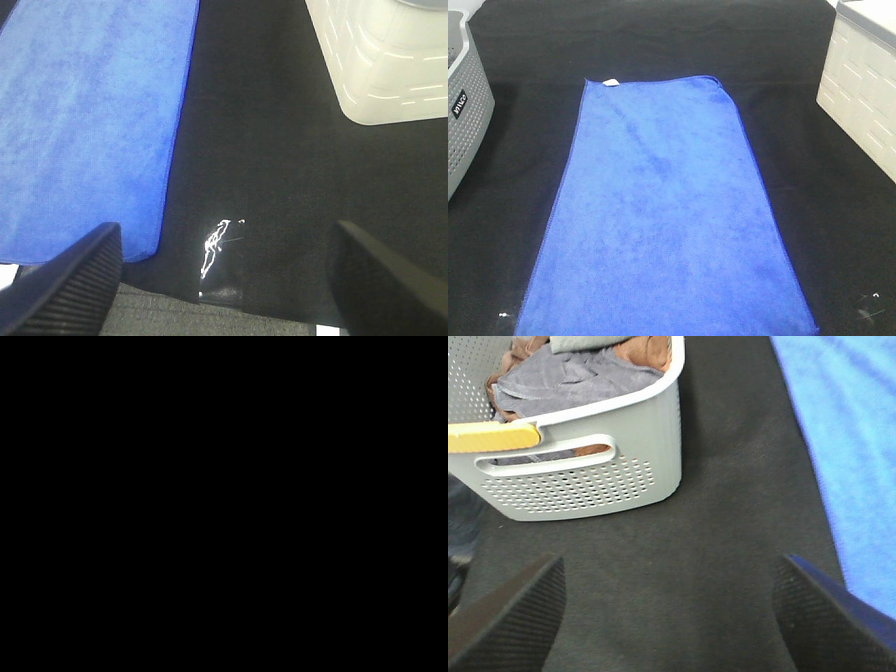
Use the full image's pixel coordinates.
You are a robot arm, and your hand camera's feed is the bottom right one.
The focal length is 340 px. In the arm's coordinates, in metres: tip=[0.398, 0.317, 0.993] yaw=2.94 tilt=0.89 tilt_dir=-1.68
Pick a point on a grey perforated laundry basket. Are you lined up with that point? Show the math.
Grey perforated laundry basket: pixel (588, 455)
Where the gripper would land if lowered vertically: (692, 650)
Offset right in the image ~ -0.087 m
Offset up in the image ~ 0.149 m
Image right, in the arm's axes = (cos(yaw), sin(yaw)) = (cos(2.94), sin(2.94)) = (-0.980, 0.200)
Image up, in the arm's axes = (-sin(yaw), cos(yaw)) = (-0.200, -0.980)
Move = offset right * image right + offset up * image up = -0.087 * (-0.980, 0.200) + 0.149 * (-0.200, -0.980) = (0.055, -0.163) m
Target = tip + move = (0.398, 0.317) + (0.055, -0.163) = (0.453, 0.154) m
Length of the move = sqrt(0.055**2 + (-0.163)**2) = 0.172 m
Lined up (within 0.02 m)? 0.172 >= 0.02, so no
